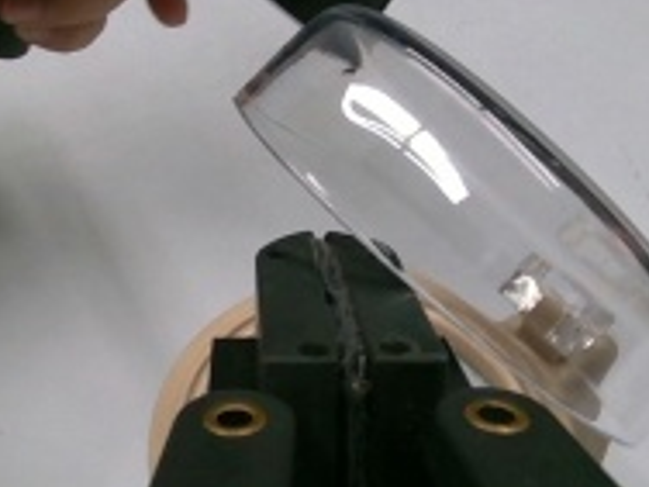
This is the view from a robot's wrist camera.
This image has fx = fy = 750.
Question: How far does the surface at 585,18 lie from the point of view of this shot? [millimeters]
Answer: Its depth is about 431 millimeters.

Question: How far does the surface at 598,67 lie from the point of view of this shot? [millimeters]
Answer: Its depth is about 397 millimeters.

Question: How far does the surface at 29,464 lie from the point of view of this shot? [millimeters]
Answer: Its depth is about 234 millimeters.

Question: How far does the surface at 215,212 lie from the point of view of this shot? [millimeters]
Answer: Its depth is about 319 millimeters.

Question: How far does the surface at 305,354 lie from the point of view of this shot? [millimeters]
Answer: Its depth is about 78 millimeters.

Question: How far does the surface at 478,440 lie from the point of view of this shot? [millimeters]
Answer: Its depth is about 67 millimeters.

